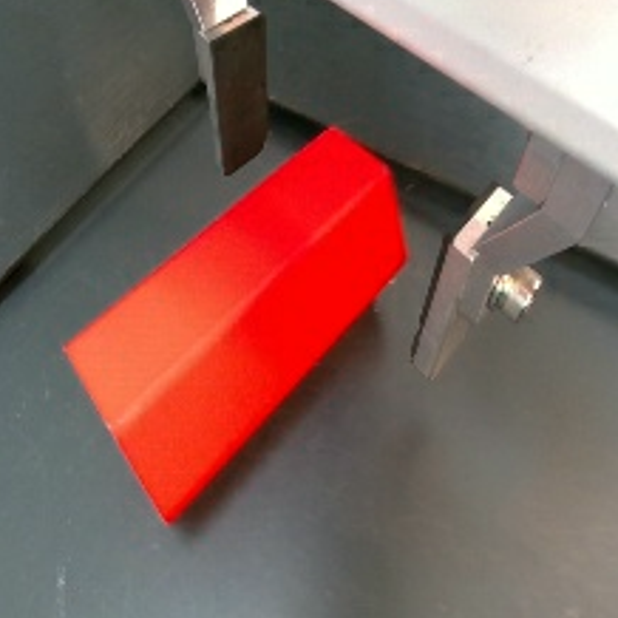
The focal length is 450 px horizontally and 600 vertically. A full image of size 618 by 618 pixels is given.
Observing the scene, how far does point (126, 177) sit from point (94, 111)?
2.5 centimetres

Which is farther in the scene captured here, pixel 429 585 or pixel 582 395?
pixel 582 395

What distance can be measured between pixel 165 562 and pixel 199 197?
0.12 m

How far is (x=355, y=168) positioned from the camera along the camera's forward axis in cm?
14.3

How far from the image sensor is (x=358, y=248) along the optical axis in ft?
0.46

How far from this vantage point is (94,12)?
0.659 feet

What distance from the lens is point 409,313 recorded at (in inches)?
6.81

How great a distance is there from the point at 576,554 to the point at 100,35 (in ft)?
0.79

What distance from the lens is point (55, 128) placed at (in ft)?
0.62

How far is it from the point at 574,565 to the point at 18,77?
0.790 feet

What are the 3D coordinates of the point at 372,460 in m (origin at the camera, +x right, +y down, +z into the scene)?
(0.021, 0.037, 0.145)

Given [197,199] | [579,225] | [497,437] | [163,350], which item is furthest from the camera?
[197,199]

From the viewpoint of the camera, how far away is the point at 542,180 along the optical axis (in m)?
0.09

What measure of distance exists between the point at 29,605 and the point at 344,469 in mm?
98

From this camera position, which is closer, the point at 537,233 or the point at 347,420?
the point at 537,233

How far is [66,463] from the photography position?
0.474 feet

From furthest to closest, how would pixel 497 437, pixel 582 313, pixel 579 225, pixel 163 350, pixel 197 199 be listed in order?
pixel 197 199 > pixel 582 313 > pixel 497 437 > pixel 163 350 > pixel 579 225

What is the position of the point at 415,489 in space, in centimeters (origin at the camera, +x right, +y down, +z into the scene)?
(3.4, 4.3, 14.0)

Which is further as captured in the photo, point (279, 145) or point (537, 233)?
point (279, 145)

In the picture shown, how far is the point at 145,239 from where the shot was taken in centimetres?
19.2

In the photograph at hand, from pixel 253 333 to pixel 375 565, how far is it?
0.206 ft

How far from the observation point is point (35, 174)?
0.18 metres

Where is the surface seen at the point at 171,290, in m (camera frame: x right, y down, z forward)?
(-0.038, -0.004, 0.121)
